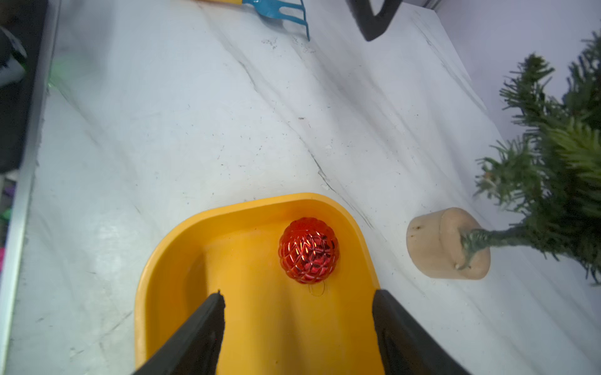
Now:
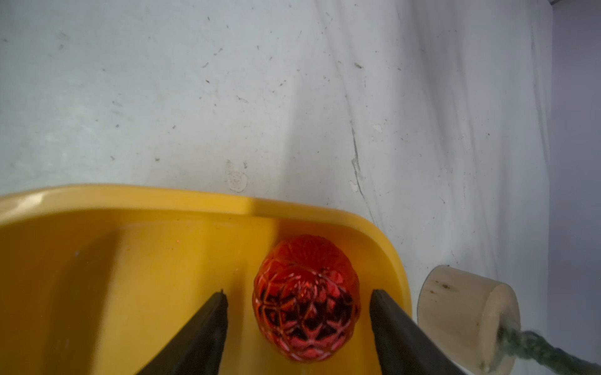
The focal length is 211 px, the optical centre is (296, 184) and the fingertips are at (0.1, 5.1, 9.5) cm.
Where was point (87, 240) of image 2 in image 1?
[192, 259]
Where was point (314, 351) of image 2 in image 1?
[315, 268]
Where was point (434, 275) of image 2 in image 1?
[411, 225]
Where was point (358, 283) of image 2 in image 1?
[332, 230]
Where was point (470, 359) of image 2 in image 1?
[446, 265]
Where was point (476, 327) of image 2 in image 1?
[439, 242]
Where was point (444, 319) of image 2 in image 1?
[424, 249]
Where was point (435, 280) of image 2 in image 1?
[412, 227]
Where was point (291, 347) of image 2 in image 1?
[302, 269]
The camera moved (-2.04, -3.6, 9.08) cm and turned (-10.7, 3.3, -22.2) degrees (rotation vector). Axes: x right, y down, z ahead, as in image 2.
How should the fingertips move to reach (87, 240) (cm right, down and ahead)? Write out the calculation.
Same point in image 1: (192, 259)
Lens distortion: small
Corrected for the turn = (192, 259) rotated by (10.7, -3.3, 22.2) degrees = (167, 173)
Shift in x = 167 - 87 = 80 px
Pixels from centre = 167 - 296 = -129 px
Depth = (focal length * move right - pixels from centre * move ahead) / shift = (211 * (-2.04) - (-129) * 9.08) / 80 = (-430.44 - (-1171.32)) / 80 = 740.88 / 80 = 9.3 cm
Right of the camera: about -9.2 cm
Down from the camera: about 2.3 cm
Offset = (right, down, depth) - fingertips = (-9.2, 2.3, 9.3) - (0.1, 5.1, 9.5) = (-9.3, -2.8, -0.2) cm
Is that point where the fingertips would close? no
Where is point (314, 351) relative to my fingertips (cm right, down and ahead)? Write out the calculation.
Same point in image 1: (315, 268)
Lens distortion: small
Corrected for the turn = (315, 268) rotated by (10.7, -3.3, 22.2) degrees = (278, 225)
Shift in y = 225 - 351 = -126 px
Pixels from centre = 225 - 184 = 41 px
Depth = (focal length * move down - pixels from centre * move ahead) / shift = (211 * (-3.6) - 41 * 9.08) / (-126) = (-759.6 - 372.28) / (-126) = -1131.88 / (-126) = 9.0 cm
Right of the camera: about 0.7 cm
Down from the camera: about 6.7 cm
Offset = (right, down, depth) - fingertips = (0.7, 6.7, 9.0) - (0.1, 5.1, 9.5) = (0.6, 1.6, -0.5) cm
Is that point where the fingertips would close? maybe
